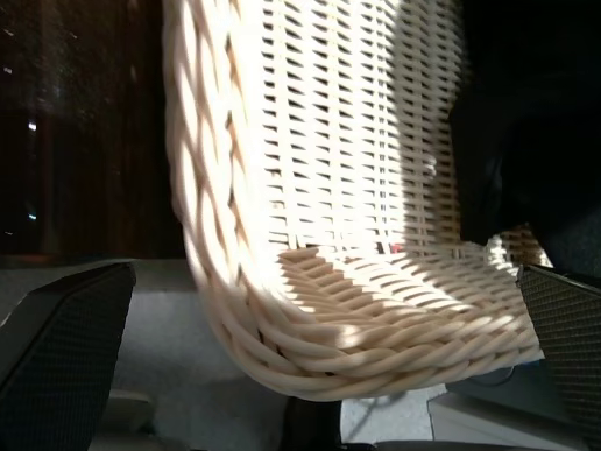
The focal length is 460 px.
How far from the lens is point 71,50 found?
11.1 centimetres

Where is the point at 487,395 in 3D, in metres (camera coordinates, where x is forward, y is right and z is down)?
(0.569, 0.231, 0.211)

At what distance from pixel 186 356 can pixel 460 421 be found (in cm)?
36.8

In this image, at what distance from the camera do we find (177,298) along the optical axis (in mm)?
491

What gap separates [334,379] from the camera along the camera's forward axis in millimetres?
100

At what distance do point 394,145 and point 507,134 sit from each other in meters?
0.051

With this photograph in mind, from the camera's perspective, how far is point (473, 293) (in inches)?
7.32

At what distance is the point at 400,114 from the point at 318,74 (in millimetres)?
46

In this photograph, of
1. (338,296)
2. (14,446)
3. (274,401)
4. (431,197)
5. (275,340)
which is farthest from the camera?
(274,401)

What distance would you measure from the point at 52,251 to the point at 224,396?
1.387ft

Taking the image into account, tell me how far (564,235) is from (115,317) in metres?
0.204

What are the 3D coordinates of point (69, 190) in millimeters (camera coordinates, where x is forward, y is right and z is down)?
(110, -57, -9)

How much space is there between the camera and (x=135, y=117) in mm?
129

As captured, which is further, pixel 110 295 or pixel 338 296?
pixel 338 296

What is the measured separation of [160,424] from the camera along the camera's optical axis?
0.446 meters

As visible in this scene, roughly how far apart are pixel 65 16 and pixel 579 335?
5.36 inches

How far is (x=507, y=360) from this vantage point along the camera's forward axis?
146 millimetres

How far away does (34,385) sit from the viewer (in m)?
0.068

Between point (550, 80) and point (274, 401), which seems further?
point (274, 401)

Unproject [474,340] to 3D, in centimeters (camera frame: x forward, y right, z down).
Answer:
(13.7, 5.2, 3.4)

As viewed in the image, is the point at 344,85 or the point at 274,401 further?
the point at 274,401

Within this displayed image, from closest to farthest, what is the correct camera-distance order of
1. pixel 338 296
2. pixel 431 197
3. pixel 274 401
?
pixel 338 296 < pixel 431 197 < pixel 274 401

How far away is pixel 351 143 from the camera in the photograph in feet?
0.579
